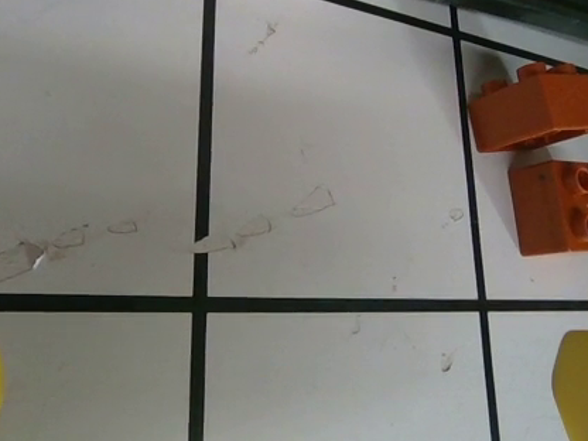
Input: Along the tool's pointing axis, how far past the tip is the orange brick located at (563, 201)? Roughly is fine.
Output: The orange brick located at (563, 201) is 9 cm ahead.
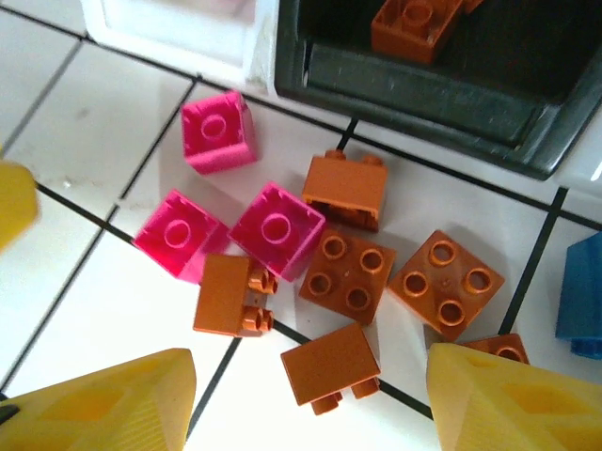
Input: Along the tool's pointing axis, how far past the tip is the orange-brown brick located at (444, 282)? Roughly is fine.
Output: The orange-brown brick located at (444, 282) is 5 cm ahead.
